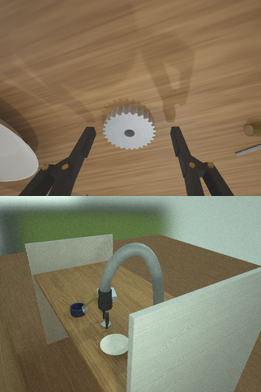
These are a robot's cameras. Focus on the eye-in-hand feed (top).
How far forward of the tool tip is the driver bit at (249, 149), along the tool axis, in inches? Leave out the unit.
0.3

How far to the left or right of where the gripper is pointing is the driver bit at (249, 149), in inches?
right 6.5

